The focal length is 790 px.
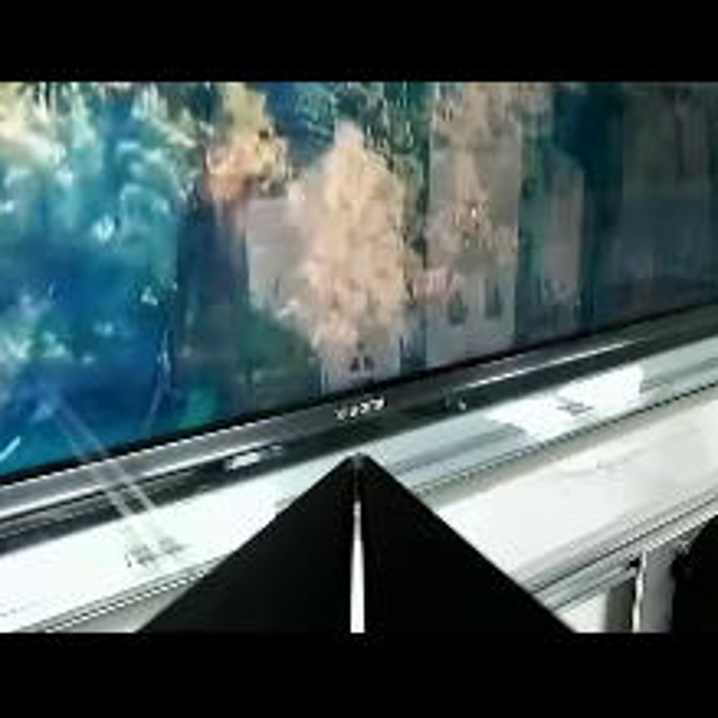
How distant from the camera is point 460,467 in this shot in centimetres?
41.0

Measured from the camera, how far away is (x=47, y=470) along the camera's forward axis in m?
0.282

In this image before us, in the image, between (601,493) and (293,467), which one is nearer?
(293,467)

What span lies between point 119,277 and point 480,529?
0.248 meters

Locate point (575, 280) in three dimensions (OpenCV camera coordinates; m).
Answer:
(0.115, -0.042, 0.424)

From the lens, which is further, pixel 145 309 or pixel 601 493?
pixel 601 493

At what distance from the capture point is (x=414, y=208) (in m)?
0.348

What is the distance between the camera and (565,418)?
45.0 centimetres

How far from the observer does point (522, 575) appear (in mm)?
465

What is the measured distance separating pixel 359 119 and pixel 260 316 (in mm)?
89

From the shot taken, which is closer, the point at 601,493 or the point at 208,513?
the point at 208,513

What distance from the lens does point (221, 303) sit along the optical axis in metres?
0.304

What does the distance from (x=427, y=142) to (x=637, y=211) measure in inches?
6.21

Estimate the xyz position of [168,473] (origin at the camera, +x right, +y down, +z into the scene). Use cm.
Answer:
(-7.6, 4.6, 31.1)

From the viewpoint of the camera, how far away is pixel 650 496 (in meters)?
0.524

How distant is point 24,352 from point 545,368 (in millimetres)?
270

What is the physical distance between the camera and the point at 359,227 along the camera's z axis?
1.093 feet

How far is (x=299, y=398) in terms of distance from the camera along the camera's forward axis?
33.9cm

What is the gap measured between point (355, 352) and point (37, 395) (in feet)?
0.447

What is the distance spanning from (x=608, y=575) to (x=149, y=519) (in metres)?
0.325

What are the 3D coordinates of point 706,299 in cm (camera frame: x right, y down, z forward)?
(21.9, -3.7, 50.4)
